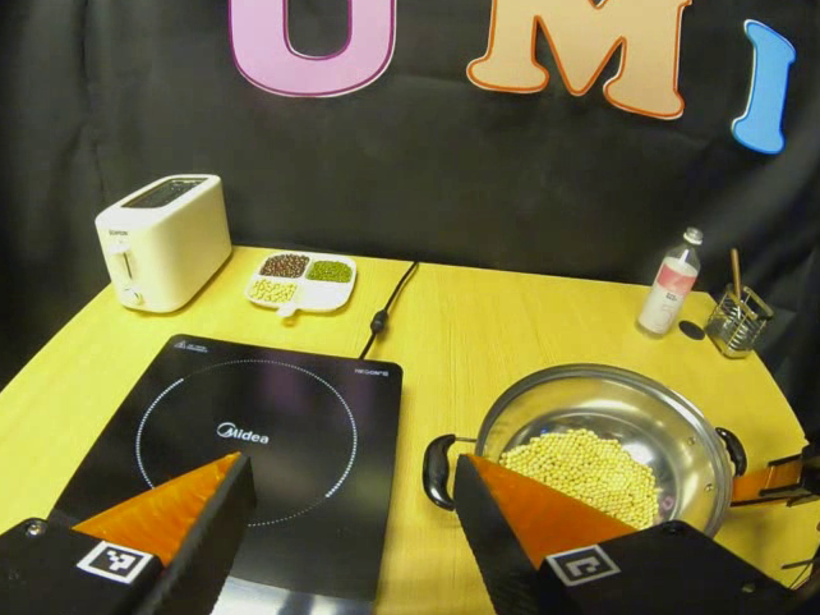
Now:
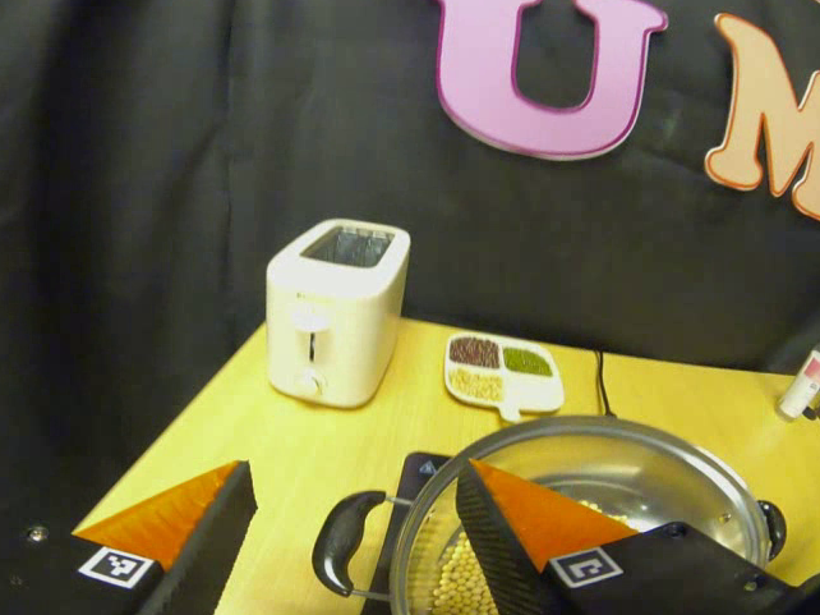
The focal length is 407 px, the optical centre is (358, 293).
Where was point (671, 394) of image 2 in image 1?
[490, 299]
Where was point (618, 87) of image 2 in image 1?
[373, 24]
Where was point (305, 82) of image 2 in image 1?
[140, 75]
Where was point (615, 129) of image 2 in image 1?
[376, 61]
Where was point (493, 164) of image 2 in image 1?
[288, 111]
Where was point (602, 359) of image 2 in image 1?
[415, 268]
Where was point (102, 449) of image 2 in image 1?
hidden
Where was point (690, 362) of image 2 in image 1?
[536, 272]
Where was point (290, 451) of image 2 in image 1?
[118, 343]
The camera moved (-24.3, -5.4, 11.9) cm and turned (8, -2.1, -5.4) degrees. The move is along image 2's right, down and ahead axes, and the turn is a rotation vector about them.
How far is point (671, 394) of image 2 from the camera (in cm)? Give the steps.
Match in image 1: (490, 299)
Lens distortion: too large to triangulate
Depth by eye ≈ 45.0 cm
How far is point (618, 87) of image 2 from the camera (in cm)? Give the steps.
Match in image 1: (373, 24)
Lens distortion: too large to triangulate
Depth by eye ≈ 36.9 cm
